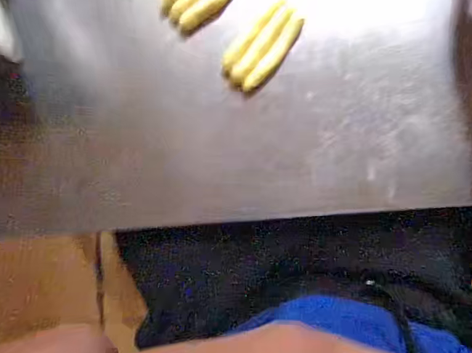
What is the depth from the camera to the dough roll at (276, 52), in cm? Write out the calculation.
Edge pixels: (303, 17), (247, 92)
Actual span parallel to the image plane ≈ 10.3 cm
Apparent span = √((303 − 247)² + (92 − 17)²) = 94 px
Focal length ≈ 360 px
Depth = focal length × actual span ÷ apparent span = 360 × 10.3 ÷ 94 = 39.4 cm
